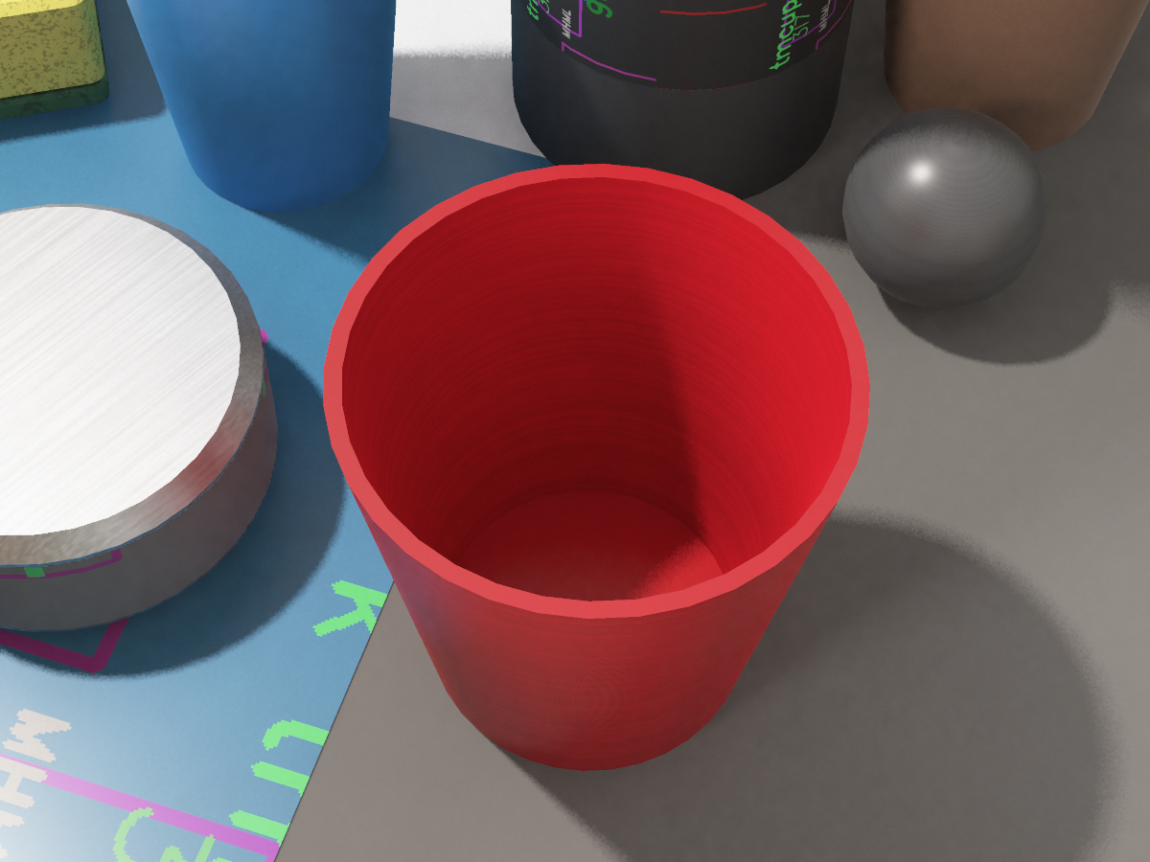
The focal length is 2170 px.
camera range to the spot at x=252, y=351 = 424 millimeters
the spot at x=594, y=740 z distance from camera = 394 millimeters
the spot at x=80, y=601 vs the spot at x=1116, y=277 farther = The spot at x=1116, y=277
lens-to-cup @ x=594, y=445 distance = 431 millimeters
